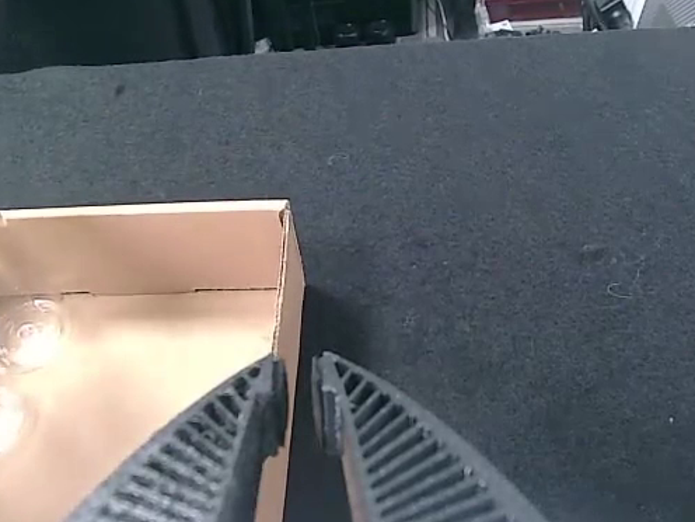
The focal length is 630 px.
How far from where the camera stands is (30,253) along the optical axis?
0.870 feet

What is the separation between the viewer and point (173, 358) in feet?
0.804

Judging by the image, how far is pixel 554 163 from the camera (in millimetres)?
311

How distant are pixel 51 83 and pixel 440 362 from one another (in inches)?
11.90

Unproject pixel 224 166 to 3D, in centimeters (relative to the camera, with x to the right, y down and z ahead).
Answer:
(-6.4, -5.0, 33.4)

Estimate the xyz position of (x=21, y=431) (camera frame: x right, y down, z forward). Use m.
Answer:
(-0.128, 0.067, 0.249)

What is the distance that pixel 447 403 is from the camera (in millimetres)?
240

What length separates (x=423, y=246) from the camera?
0.287 metres

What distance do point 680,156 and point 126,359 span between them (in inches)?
10.45

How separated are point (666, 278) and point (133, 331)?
0.717 feet

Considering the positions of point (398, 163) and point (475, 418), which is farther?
point (398, 163)

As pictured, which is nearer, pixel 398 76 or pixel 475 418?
pixel 475 418

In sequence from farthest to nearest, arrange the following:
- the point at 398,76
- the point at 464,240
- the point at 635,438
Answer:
1. the point at 398,76
2. the point at 464,240
3. the point at 635,438

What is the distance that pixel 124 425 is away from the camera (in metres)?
0.230

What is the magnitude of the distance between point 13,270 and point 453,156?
0.211 metres

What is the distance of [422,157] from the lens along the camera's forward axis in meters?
0.322

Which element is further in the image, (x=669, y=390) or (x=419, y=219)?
(x=419, y=219)

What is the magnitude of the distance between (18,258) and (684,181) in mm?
297

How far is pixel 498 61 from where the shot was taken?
0.361 metres

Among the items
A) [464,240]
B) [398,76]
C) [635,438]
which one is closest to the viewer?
[635,438]

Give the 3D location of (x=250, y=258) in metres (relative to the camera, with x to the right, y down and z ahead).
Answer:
(-0.040, -0.001, 0.260)

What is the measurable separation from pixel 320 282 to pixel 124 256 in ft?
0.274

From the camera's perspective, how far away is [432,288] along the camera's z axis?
0.273 metres
